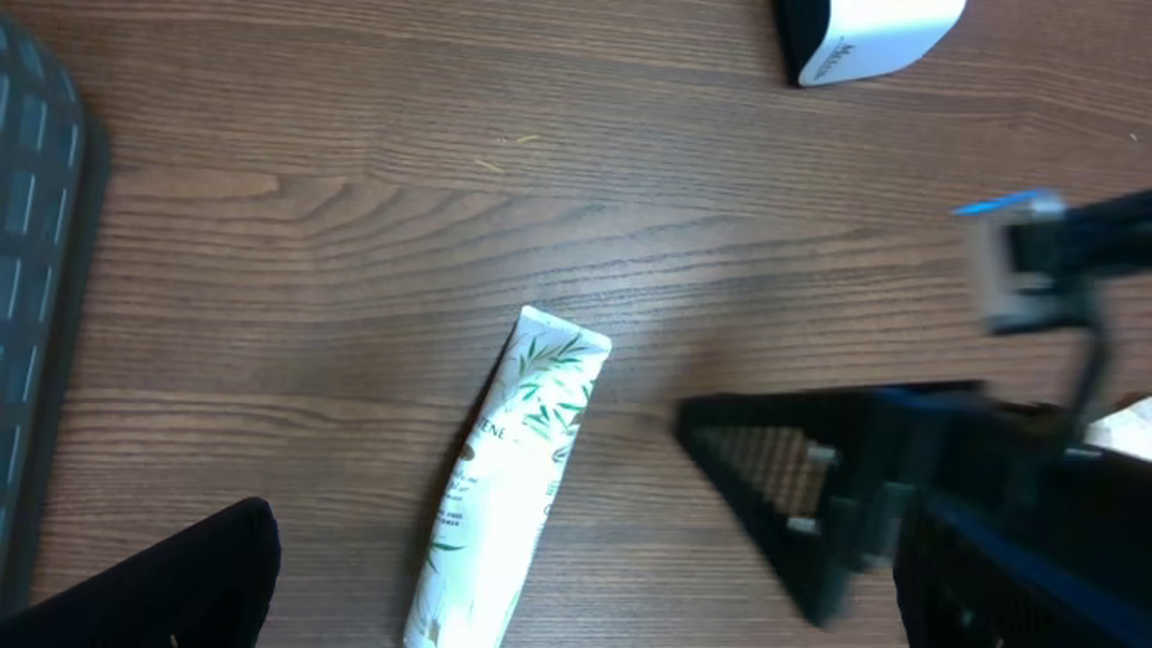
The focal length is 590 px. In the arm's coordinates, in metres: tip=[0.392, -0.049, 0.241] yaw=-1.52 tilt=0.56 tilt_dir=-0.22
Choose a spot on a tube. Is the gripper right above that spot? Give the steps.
Tube: at (522, 438)
Spot straight below the gripper: (510, 424)
Error right in the image ≈ 0.006 m
Error up in the image ≈ -0.007 m
Image right, in the arm's axes = (cos(yaw), sin(yaw)) = (cos(-1.52), sin(-1.52)) = (0.051, -0.999)
Image up, in the arm's axes = (-sin(yaw), cos(yaw)) = (0.999, 0.051)
Move = error right × image right + error up × image up = 0.006 × (0.051, -0.999) + (-0.007) × (0.999, 0.051) = (-0.007, -0.006) m
Target = tip + move = (0.392, -0.049) + (-0.007, -0.006) = (0.385, -0.055) m
Length of the move = √((-0.007)² + (-0.006)²) = 0.009 m
Lined up (within 0.02 m)? 0.009 < 0.02, so yes
